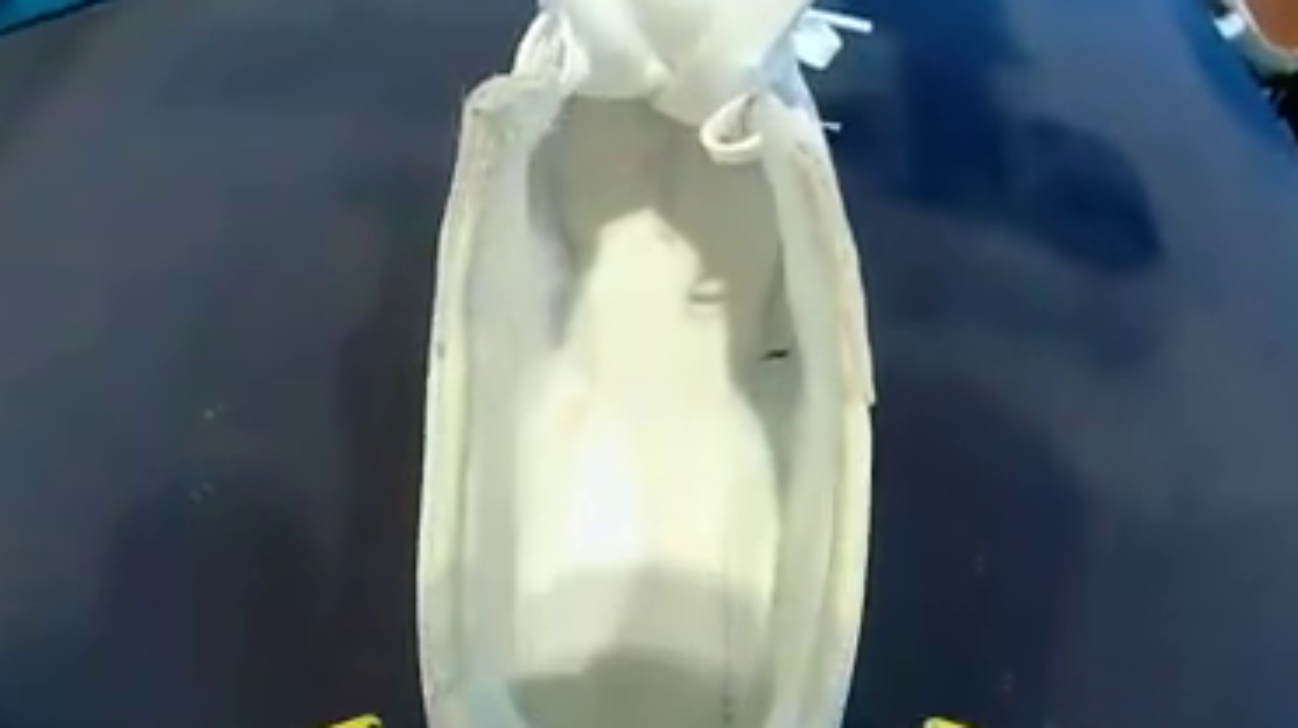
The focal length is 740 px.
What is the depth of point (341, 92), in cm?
27.1
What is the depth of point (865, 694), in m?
0.187
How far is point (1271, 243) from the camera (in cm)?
27.6
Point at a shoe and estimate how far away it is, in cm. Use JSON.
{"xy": [649, 400], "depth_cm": 20.2}
